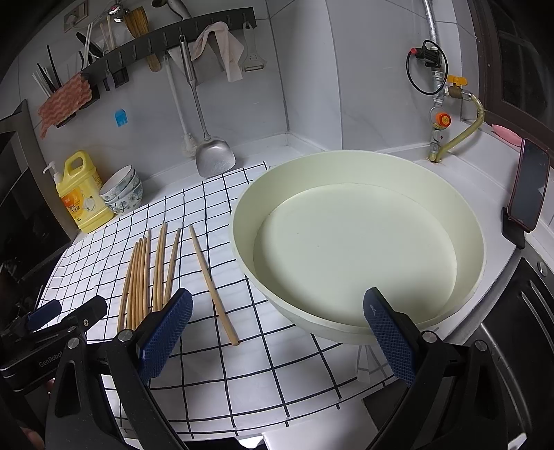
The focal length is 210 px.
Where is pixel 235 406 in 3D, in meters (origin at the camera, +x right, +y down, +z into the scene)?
(-0.037, 0.150, 0.141)

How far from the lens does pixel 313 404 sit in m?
0.14

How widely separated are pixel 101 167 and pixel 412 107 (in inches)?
31.47

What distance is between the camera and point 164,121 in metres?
0.43

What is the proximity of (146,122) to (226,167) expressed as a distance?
26.0 cm

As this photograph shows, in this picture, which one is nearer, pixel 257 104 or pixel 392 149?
pixel 392 149

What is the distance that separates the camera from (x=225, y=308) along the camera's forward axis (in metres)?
0.23

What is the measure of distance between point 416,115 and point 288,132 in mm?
355

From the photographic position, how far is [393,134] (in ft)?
1.22

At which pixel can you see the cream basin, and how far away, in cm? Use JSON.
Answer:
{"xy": [360, 173], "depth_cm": 30.2}

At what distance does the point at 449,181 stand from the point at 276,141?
0.46 m

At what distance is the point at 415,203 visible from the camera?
0.26 m

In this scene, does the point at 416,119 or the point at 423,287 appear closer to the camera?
the point at 423,287

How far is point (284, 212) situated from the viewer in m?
0.28

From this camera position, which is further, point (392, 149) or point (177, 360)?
point (392, 149)

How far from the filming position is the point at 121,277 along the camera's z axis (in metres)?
0.29

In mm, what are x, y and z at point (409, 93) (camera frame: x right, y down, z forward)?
(281, -307, 314)

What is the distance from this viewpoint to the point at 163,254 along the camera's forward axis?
12.24 inches
